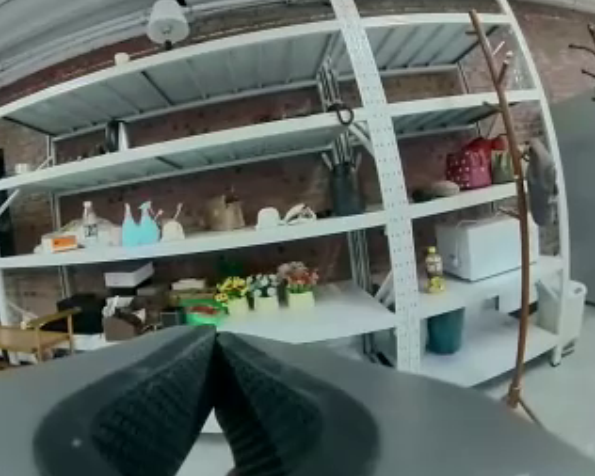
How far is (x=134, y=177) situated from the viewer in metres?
1.532

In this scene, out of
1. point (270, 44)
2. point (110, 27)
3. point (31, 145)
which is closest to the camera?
point (270, 44)

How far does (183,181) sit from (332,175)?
98.0 cm

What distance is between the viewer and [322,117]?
1.084 m

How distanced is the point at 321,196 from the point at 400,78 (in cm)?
97.3

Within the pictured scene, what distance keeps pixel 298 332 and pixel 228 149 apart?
2.930 feet

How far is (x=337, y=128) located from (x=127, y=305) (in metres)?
1.400

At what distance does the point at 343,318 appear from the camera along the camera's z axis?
49.47 inches

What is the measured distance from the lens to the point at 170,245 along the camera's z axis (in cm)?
107.1

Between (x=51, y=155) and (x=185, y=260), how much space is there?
4.149 ft

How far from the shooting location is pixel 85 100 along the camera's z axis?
3.733ft

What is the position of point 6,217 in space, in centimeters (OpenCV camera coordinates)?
(-167.8, -5.8, 112.6)

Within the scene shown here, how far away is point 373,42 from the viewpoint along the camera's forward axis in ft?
4.223

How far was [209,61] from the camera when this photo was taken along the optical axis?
1.140 m

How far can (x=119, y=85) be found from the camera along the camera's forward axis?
1.108 meters

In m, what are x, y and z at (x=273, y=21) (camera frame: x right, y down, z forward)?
(-0.091, -1.467, 1.623)

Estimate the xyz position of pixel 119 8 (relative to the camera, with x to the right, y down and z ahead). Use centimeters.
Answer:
(-129.7, -178.2, 147.5)

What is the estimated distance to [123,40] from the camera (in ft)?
4.902

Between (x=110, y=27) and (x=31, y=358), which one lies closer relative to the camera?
(x=31, y=358)

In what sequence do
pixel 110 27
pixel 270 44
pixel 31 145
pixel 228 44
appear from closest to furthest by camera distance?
pixel 228 44
pixel 270 44
pixel 110 27
pixel 31 145

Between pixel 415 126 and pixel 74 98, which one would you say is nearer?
pixel 74 98

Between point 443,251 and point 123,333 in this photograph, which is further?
point 443,251

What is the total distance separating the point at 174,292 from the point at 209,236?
608 mm
